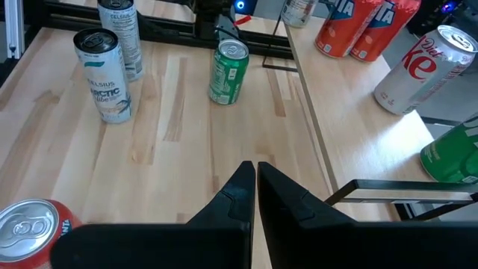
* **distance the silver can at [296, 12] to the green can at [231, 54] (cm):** 16
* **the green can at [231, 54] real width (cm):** 6
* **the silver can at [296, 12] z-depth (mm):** 459
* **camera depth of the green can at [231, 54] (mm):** 421
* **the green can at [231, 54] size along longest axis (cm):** 13
